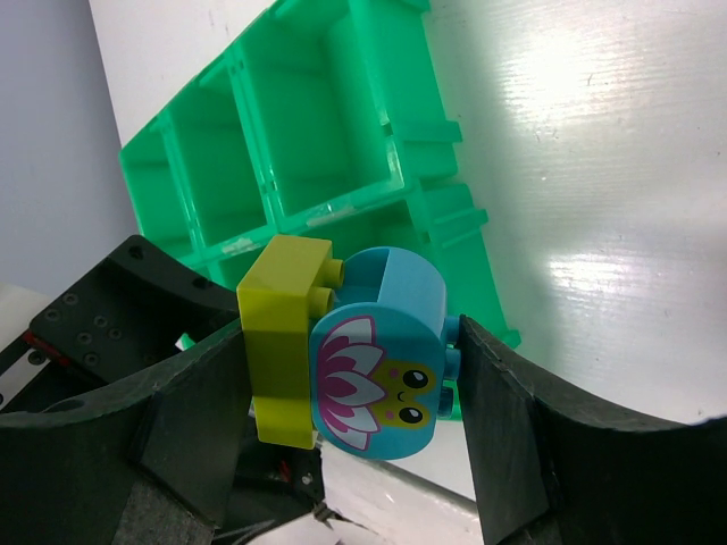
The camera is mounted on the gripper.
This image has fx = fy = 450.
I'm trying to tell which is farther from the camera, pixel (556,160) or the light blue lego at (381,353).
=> pixel (556,160)
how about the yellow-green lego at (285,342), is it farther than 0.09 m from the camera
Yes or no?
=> yes
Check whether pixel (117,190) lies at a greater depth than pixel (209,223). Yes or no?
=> yes
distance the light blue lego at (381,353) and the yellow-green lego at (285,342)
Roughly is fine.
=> 0.03 m
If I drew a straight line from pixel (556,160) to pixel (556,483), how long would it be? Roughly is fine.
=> 0.25 m
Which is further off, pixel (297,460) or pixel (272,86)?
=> pixel (297,460)
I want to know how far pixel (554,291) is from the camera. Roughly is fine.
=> 0.30 m
